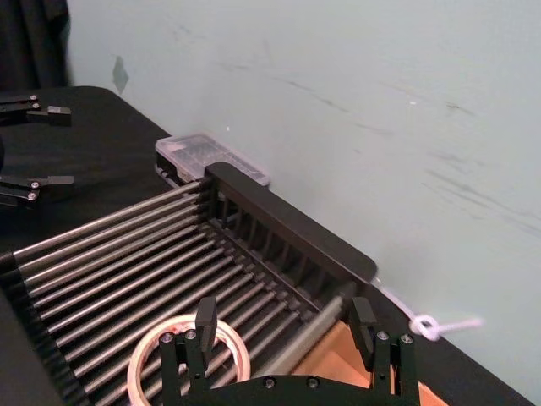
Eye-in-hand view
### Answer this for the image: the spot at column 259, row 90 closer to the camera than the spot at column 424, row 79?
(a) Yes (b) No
(b)

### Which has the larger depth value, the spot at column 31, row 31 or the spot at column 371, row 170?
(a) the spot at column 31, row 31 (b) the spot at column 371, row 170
(a)

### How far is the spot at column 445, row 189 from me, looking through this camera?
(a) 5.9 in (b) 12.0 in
(b)

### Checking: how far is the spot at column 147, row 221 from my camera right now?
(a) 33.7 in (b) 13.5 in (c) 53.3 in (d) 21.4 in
(b)

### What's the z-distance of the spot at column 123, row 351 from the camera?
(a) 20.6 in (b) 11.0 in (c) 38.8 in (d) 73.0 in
(b)

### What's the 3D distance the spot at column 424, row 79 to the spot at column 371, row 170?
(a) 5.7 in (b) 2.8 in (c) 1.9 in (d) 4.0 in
(d)

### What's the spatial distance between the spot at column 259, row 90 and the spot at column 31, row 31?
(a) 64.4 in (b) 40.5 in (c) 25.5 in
(c)

